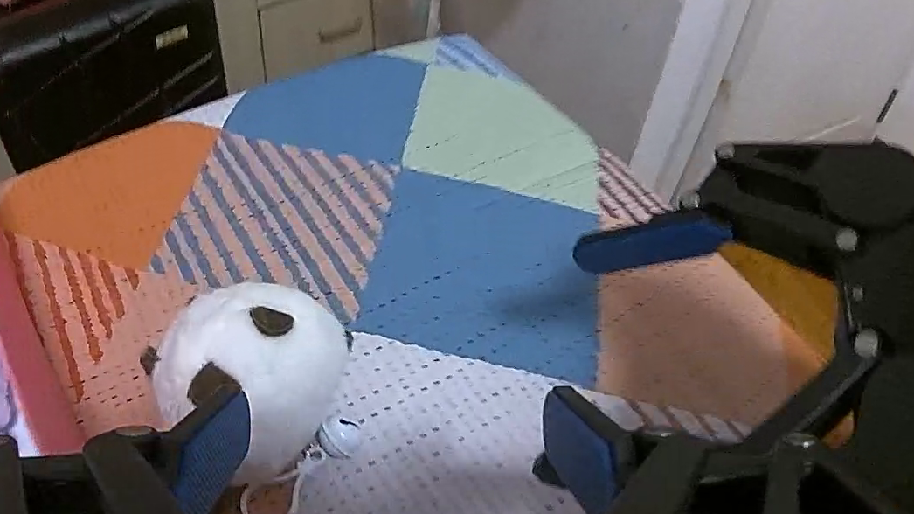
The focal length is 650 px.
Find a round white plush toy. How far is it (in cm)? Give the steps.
Pixel: (267, 339)
Edge pixels: (184, 308), (317, 429)
Apparent size = sqrt((317 - 184)^2 + (429 - 308)^2) = 180 px
Real size: about 7.1 cm
Distance from the camera = focal length * real size / apparent size = 650 * 7.1 / 180 = 25.6 cm
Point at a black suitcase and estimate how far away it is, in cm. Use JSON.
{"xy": [78, 67], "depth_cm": 78.0}
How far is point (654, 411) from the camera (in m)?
0.292
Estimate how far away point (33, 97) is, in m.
0.767
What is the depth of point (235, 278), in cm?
33.6
